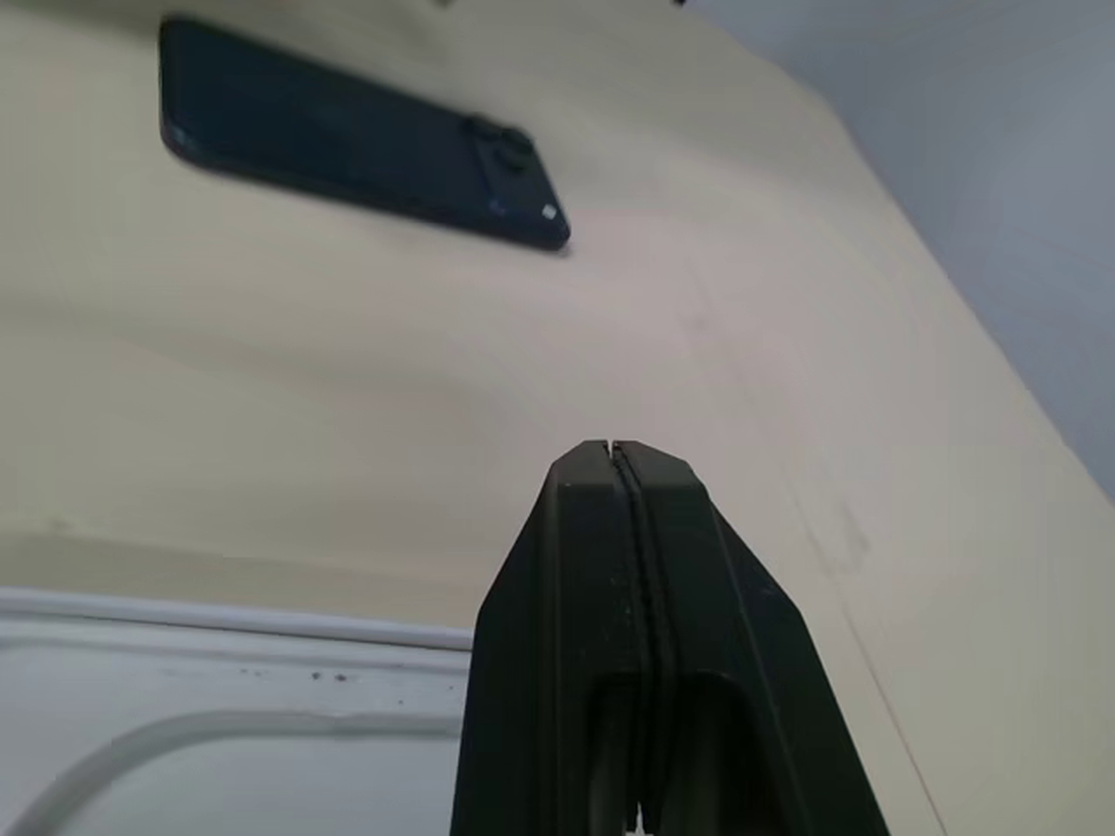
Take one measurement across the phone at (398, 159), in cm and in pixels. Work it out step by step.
Actual size ≈ 16.1 cm
Edge pixels: (161, 80), (563, 214)
Apparent size = √((563 − 161)² + (214 − 80)²) = 424 px
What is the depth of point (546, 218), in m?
0.302
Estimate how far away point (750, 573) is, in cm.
6.8
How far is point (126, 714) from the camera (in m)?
0.131
